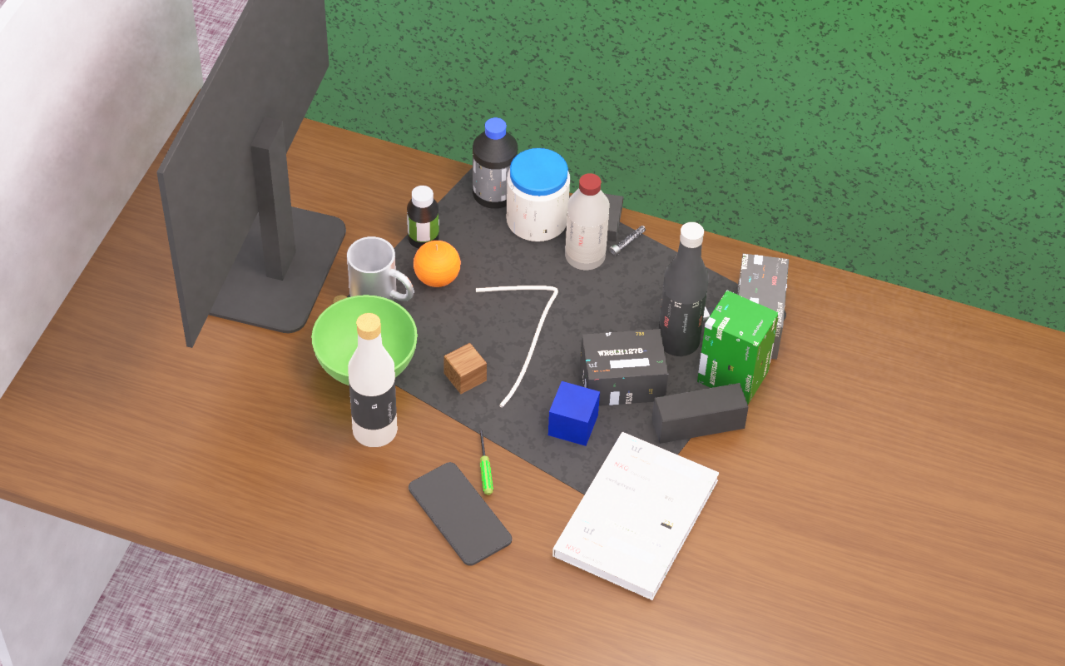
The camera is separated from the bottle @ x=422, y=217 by 2.99 meters.
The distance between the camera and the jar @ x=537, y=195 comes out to 2.98 meters.
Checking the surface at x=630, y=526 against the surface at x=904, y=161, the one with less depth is the surface at x=630, y=526.
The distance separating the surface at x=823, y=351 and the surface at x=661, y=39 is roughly 0.57 meters.
